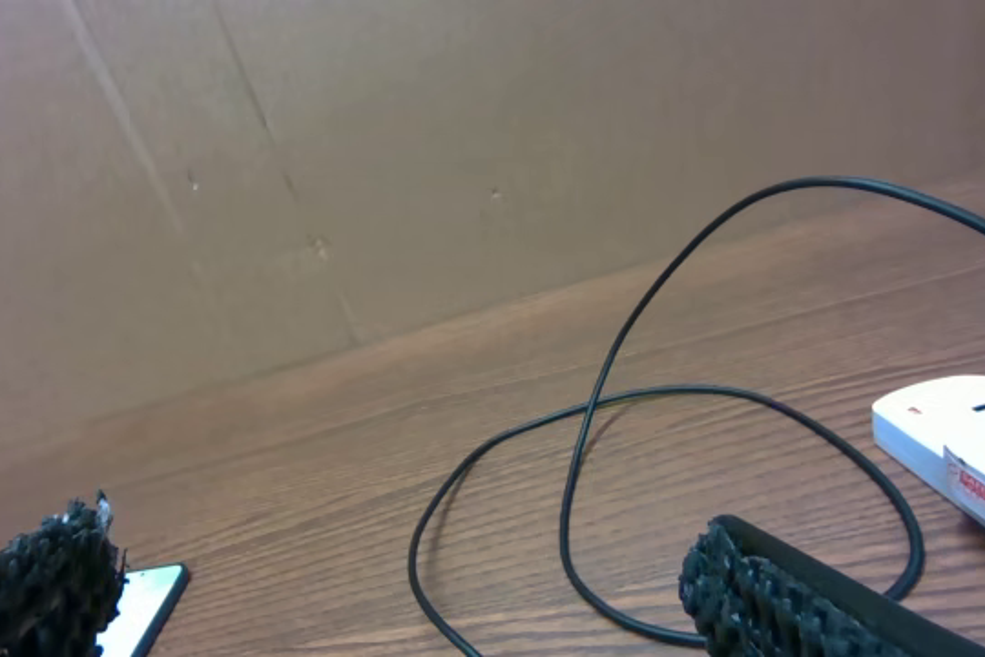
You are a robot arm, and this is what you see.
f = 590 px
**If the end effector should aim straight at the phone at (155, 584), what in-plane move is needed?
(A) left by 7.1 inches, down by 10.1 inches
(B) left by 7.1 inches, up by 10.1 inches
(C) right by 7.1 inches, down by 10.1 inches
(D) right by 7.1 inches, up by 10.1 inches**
A

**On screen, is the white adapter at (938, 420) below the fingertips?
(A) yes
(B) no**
B

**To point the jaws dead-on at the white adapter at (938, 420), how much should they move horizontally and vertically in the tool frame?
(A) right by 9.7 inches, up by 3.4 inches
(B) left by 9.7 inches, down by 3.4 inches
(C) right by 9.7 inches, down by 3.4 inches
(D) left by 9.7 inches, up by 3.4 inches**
C

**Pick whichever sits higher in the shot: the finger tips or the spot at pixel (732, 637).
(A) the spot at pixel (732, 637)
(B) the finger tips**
B

